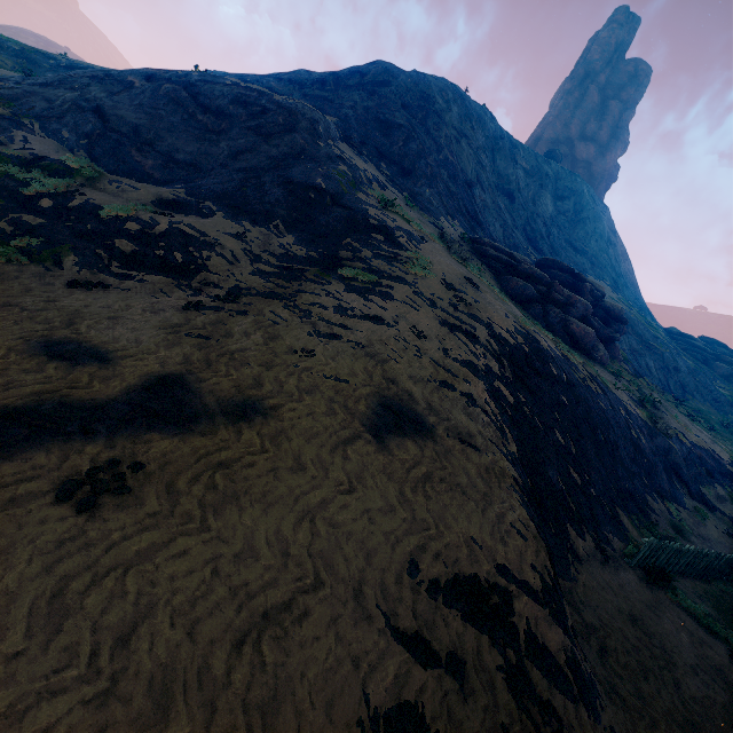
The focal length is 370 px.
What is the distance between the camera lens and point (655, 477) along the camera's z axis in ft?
53.1

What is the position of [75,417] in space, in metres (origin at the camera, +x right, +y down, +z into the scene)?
(-3.85, 0.67, 4.84)

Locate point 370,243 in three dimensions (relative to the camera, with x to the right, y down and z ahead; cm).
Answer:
(16, -504, 1501)

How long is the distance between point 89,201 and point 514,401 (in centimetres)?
1526

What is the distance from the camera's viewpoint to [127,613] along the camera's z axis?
3.20 meters

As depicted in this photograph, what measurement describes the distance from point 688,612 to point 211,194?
70.4ft

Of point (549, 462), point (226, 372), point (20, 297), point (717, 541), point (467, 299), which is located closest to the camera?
point (226, 372)

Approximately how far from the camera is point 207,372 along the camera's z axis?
6.59 m

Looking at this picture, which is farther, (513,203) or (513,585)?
(513,203)

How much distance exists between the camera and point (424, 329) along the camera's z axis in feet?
34.5

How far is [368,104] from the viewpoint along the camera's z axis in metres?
30.2

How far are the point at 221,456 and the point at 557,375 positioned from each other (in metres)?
12.8

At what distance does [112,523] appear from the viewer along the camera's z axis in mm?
3783

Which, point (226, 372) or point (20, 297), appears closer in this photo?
point (226, 372)

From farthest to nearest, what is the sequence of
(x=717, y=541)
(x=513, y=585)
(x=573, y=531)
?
(x=717, y=541) → (x=573, y=531) → (x=513, y=585)

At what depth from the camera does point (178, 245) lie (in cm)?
1153

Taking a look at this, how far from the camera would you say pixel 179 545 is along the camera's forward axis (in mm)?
3797

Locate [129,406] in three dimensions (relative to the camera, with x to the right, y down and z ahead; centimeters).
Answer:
(-345, 58, 534)

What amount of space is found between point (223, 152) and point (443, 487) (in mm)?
20650

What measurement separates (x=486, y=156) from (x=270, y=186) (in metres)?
31.4

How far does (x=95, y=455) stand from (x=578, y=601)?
347 inches

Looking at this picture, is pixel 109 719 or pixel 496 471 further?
pixel 496 471

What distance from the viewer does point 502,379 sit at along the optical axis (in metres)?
10.8
